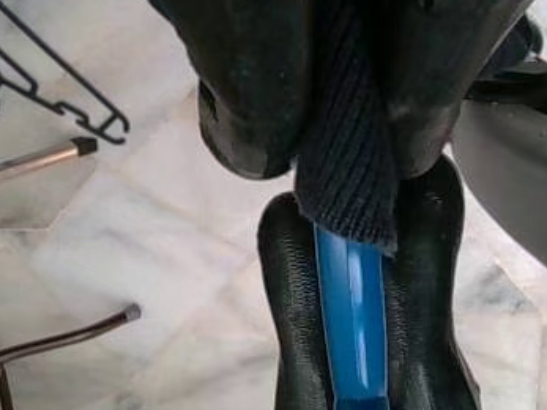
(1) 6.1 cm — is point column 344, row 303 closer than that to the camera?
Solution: No.
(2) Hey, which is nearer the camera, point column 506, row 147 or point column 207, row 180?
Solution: The closer one is point column 506, row 147.
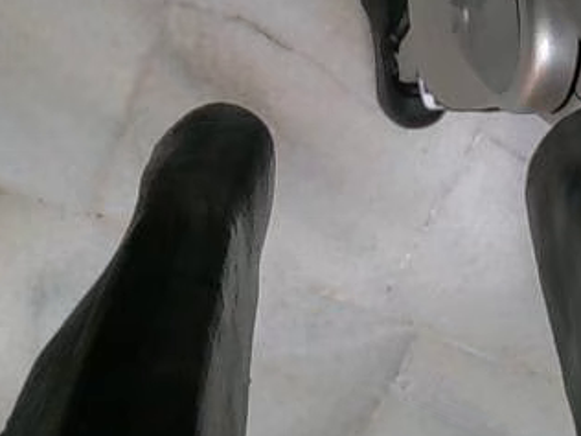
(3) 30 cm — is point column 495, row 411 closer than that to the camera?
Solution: No.
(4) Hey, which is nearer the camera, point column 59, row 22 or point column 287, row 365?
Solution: The closer one is point column 59, row 22.
